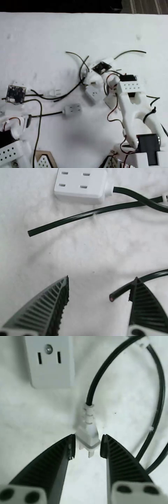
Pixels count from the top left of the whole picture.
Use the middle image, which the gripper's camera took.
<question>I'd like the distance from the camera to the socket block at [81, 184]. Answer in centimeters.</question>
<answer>14.2</answer>
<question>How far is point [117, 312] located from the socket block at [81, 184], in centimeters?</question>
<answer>12.0</answer>
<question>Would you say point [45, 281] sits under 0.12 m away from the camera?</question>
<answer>no</answer>
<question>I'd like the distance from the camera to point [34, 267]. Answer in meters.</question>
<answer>0.167</answer>
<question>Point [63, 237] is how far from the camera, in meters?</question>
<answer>0.162</answer>
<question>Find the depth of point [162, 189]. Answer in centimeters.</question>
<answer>14.3</answer>
